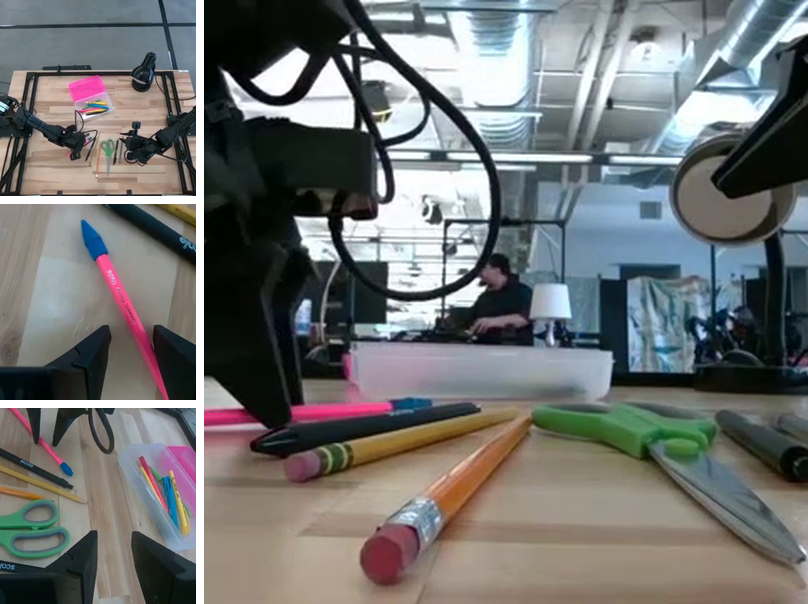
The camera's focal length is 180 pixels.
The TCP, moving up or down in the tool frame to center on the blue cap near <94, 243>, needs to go 2 in up.
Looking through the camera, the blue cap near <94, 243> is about 4 in away.
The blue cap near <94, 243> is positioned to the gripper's left.
